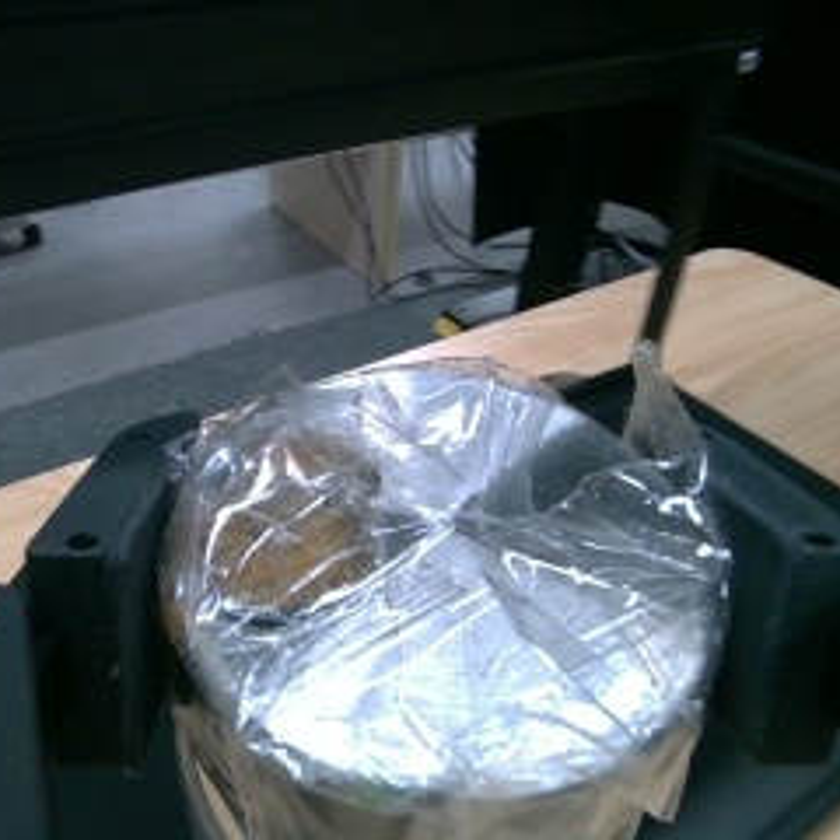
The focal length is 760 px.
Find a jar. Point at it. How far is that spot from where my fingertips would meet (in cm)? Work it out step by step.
Where the fingertips would meet: at (393, 471), depth ≈ 11.4 cm
Jar: at (428, 526), depth ≈ 7.5 cm
Forward = object depth - fingertip depth = 7.5 - 11.4 = -3.9 cm
Right of the fingertips ≈ 0.0 cm
Down from the fingertips ≈ 0.3 cm
Straight-line distance = √(forward² + right² + down²) = √((-3.9)² + 0.0² + 0.3²) = 3.9 cm
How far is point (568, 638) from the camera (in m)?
0.068
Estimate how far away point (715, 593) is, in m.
0.071
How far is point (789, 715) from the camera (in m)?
0.073
